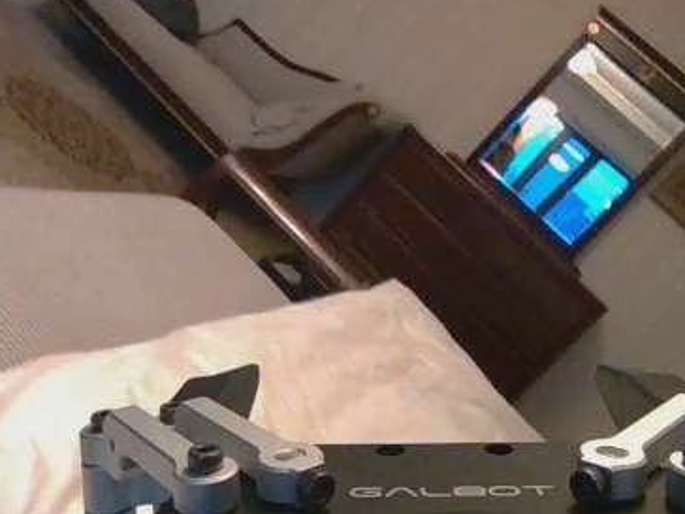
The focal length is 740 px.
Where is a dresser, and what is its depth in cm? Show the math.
Location: (426, 223)
Endpoints: (365, 175), (563, 349)
Span in the image = √((563 − 365)² + (349 − 175)²) = 264 px
Actual span ≈ 111.5 cm
Depth = focal length × actual span / span in the image = 740 × 111.5 / 264 = 312.5 cm
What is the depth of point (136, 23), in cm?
330.3
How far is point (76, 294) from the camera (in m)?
1.101
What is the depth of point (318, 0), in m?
3.825
